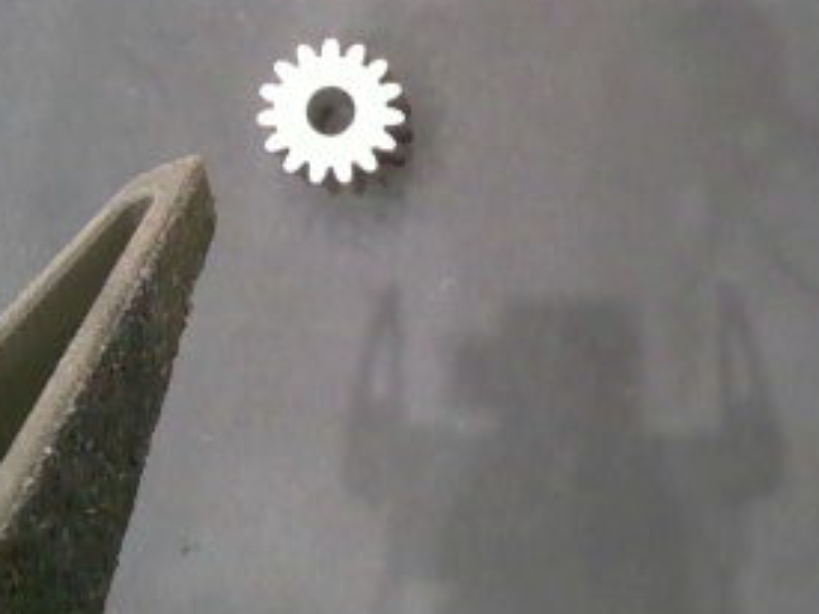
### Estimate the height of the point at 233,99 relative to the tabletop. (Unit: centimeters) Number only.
0.0

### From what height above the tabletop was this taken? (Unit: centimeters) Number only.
30.0

